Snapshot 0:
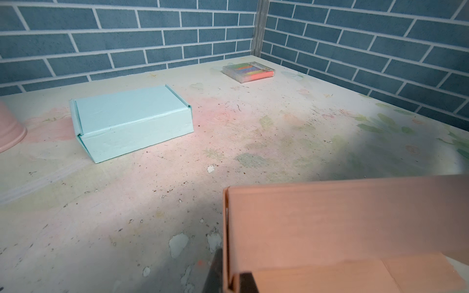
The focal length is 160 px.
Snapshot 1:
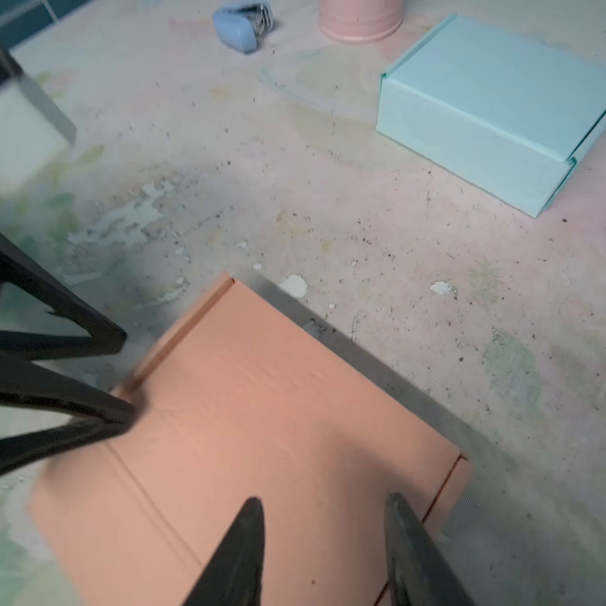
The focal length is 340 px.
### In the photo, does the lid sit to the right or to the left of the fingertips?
right

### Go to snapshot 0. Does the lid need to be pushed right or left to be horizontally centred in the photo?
right

